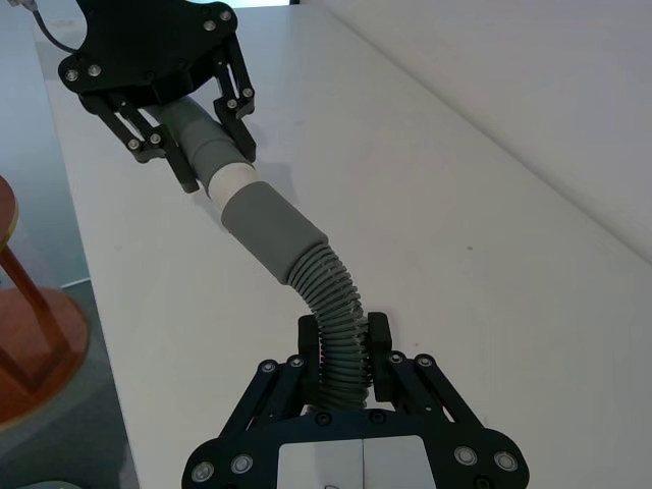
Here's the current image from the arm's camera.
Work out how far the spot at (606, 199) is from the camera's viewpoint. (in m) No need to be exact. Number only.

0.42

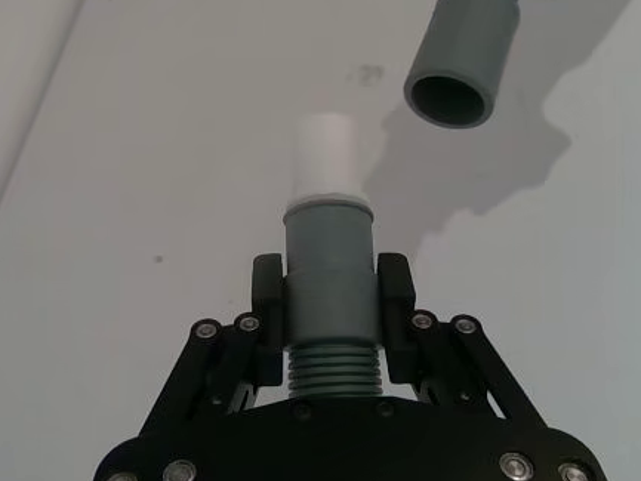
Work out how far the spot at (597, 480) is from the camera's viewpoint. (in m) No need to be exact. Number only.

0.11

